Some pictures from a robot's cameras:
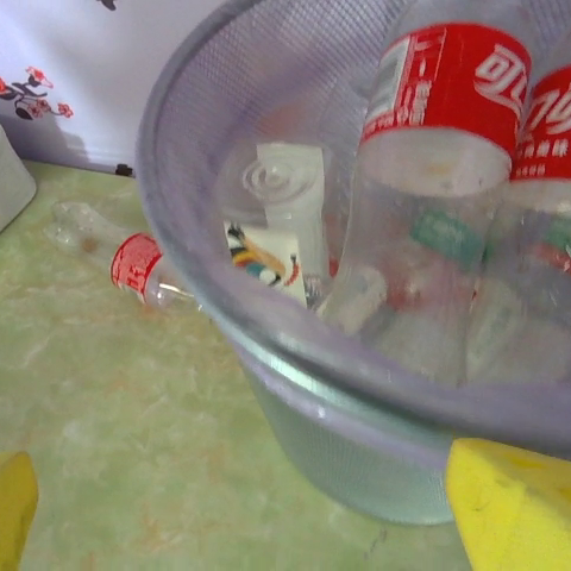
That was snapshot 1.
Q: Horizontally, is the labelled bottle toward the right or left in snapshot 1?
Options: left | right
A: right
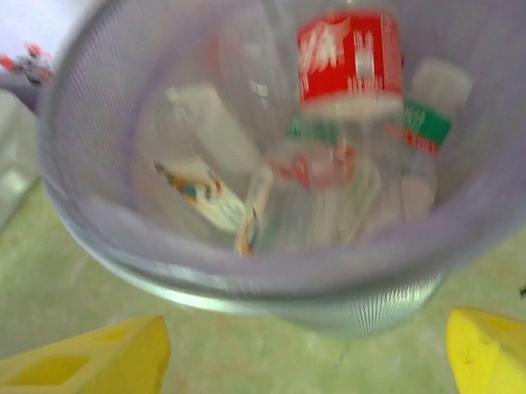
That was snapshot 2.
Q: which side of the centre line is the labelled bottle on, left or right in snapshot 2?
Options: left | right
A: right
